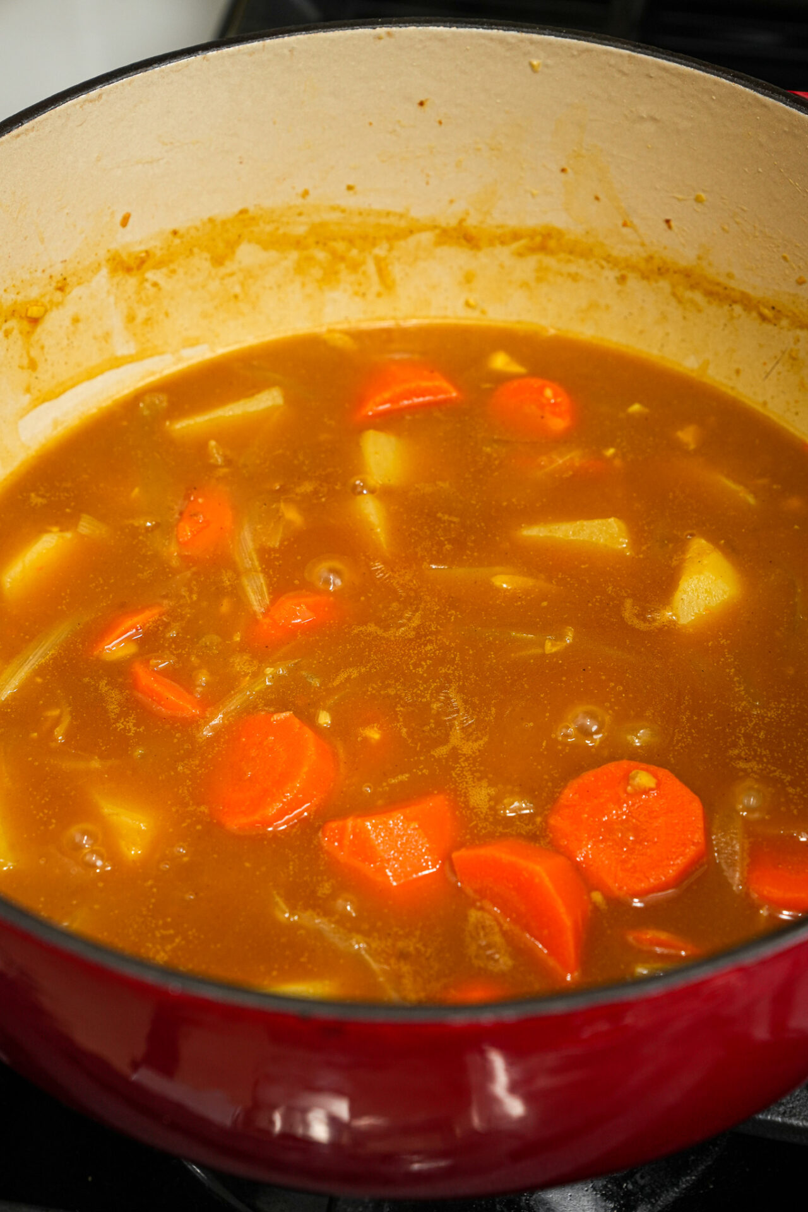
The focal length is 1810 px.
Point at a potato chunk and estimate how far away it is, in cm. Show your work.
Position in the image: (226, 413)
Opposite edges: (168, 432), (283, 394)
Span in the image = sqrt((283 - 168)^2 + (432 - 394)^2) = 121 px
Actual span ≈ 3.6 cm
Depth = focal length * actual span / span in the image = 1810 * 3.6 / 121 = 53.9 cm
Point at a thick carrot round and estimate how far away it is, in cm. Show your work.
Position in the image: (629, 828)
Opposite edges: (553, 807), (705, 849)
Span in the image = sqrt((705 - 553)^2 + (849 - 807)^2) = 158 px
Actual span ≈ 3.7 cm
Depth = focal length * actual span / span in the image = 1810 * 3.7 / 158 = 42.4 cm
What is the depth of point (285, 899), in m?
0.418
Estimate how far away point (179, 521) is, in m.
0.506
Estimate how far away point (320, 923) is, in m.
0.414
